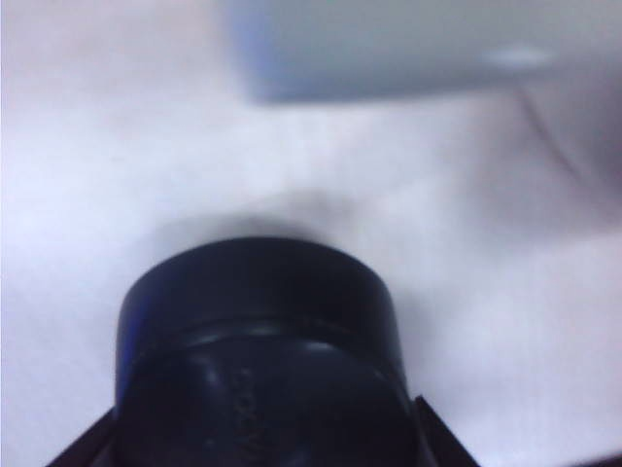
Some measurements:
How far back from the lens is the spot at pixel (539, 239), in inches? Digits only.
4.0
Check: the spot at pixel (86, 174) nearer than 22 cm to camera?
yes
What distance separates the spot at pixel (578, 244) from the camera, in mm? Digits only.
103
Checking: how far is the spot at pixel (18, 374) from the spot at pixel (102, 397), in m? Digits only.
0.021
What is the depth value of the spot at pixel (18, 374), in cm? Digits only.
10.9
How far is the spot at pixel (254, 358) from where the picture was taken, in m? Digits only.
0.077
